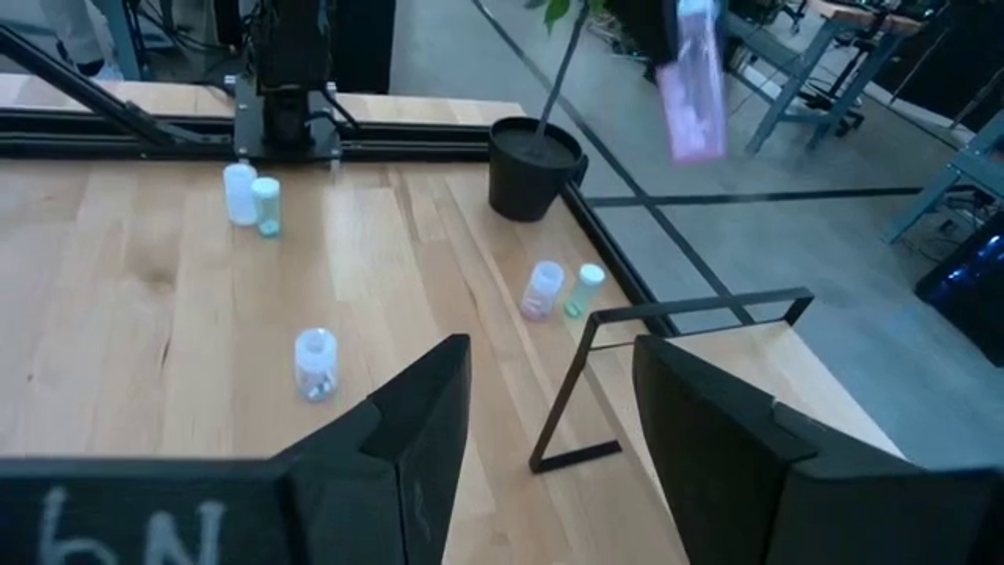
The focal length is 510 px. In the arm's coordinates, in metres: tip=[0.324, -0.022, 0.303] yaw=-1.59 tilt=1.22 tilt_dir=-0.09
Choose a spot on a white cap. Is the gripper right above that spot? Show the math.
White cap: pixel (590, 272)
Going straight down, the gripper lands: below the picture
Offset right in the picture ≈ 0.133 m
Offset up in the picture ≈ 0.342 m
Picture right, in the arm's axes = (cos(yaw), sin(yaw)) = (cos(-1.59), sin(-1.59)) = (-0.019, -1.000)
Picture up, in the arm's axes = (-sin(yaw), cos(yaw)) = (1.000, -0.019)
Move = offset right × picture right + offset up × picture up = 0.133 × (-0.019, -1.000) + 0.342 × (1.000, -0.019) = (0.339, -0.139) m
Goal = tip + move = (0.324, -0.022) + (0.339, -0.139) = (0.663, -0.161) m
Length of the move = √(0.339² + (-0.139)²) = 0.366 m
Lined up (within 0.02 m)? 0.366 ≥ 0.02, so no
